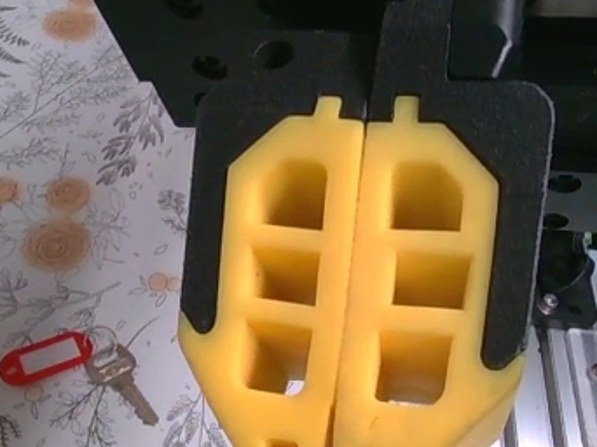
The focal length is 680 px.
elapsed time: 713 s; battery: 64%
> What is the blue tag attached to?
The tag is red, and it's attached to a key.
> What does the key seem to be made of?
It seems to be made of metal.
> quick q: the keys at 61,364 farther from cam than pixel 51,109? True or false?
false
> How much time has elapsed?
713 seconds have elapsed.
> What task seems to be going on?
Possibly picking up a tagged key.
